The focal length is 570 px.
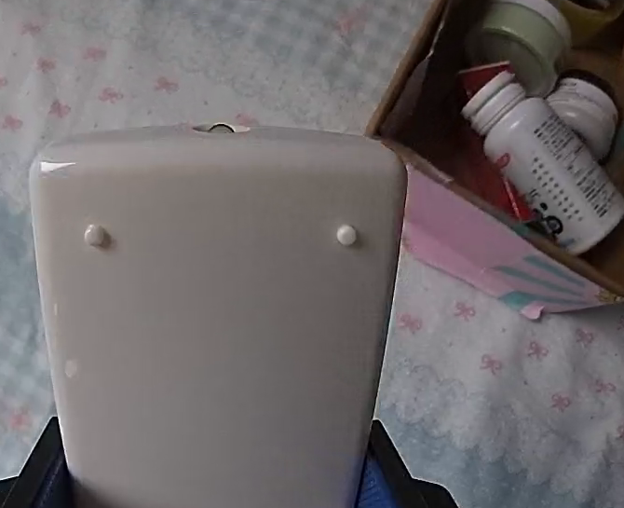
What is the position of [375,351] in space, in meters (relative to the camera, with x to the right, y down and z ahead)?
(0.011, 0.016, 0.093)

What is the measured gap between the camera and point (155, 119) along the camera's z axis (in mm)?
366

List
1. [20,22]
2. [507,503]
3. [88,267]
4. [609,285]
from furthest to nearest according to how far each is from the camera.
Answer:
1. [20,22]
2. [507,503]
3. [609,285]
4. [88,267]

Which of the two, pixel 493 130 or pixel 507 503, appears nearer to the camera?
pixel 493 130

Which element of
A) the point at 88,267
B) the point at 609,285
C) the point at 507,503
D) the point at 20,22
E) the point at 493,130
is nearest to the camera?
the point at 88,267

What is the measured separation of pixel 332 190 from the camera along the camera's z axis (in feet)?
0.273

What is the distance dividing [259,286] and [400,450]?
292mm

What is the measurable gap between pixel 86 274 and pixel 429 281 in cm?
30.9

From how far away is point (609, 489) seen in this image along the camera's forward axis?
0.344 m

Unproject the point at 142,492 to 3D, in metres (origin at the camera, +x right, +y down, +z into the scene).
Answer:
(-0.029, 0.042, 0.092)

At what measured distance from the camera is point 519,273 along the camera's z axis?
0.325 m

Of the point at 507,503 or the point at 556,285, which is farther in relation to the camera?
the point at 507,503

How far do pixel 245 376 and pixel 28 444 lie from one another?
30.5 cm

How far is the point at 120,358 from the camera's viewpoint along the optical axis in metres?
0.083

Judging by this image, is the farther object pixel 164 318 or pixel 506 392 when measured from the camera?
pixel 506 392

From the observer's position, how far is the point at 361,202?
3.33 inches

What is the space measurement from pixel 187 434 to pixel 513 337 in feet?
1.040

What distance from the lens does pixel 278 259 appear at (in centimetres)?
8.3

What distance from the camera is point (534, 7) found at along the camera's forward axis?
336mm

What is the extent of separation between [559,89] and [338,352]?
13.26 inches

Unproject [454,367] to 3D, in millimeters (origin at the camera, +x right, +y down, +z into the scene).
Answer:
(93, 71, 358)

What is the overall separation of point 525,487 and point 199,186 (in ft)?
1.149

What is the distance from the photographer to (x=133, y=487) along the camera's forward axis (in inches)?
3.60
